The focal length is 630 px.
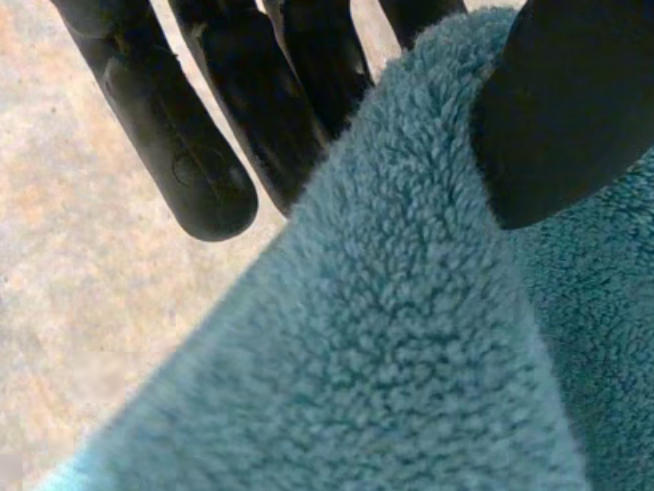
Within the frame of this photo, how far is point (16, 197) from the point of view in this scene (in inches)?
25.85

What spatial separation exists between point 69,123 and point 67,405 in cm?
28.5

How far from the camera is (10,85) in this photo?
25.95 inches

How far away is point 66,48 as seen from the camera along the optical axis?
2.184ft

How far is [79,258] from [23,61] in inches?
8.23

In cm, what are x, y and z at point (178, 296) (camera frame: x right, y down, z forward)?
(-15.3, 5.3, 66.8)

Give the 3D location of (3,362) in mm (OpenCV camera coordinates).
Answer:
(-319, 115, 652)

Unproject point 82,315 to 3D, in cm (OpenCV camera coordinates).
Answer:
(-24.6, 7.1, 65.9)

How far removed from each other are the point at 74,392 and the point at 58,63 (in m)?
0.336

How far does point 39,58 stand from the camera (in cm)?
66.1

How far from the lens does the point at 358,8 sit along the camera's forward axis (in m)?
0.693

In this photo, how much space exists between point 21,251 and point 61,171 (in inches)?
3.51

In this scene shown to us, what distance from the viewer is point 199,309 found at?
0.671 m

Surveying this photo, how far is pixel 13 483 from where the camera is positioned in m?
0.649

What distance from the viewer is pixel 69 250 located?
66.0 cm

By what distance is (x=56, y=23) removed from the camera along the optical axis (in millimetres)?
666
